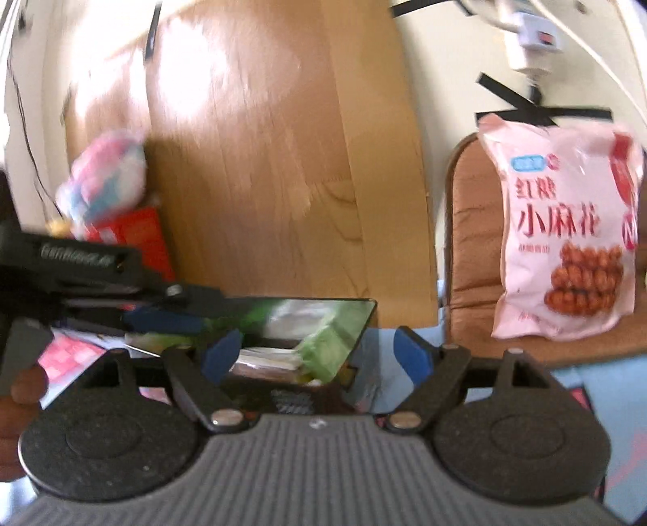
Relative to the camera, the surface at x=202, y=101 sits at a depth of 380 millimetres.
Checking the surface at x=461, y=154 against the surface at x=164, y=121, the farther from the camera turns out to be the surface at x=164, y=121.
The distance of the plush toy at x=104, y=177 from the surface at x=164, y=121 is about 140 millimetres.
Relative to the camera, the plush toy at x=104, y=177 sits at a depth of 345 millimetres.
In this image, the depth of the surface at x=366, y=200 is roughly 363 millimetres.
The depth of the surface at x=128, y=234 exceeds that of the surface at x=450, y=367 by 311 millimetres.
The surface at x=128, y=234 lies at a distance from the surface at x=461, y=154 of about 465 millimetres.
